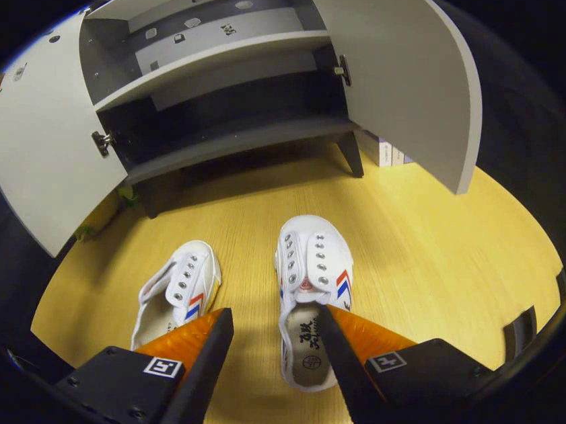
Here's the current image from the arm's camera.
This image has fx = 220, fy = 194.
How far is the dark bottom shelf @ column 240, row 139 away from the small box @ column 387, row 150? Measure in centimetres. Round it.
31 centimetres
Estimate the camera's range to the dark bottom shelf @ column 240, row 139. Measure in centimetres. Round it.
36 centimetres
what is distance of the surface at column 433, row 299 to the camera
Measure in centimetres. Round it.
19 centimetres
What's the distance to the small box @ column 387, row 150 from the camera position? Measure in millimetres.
408 millimetres
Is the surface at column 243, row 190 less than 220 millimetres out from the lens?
No
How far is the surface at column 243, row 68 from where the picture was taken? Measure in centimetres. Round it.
46 centimetres
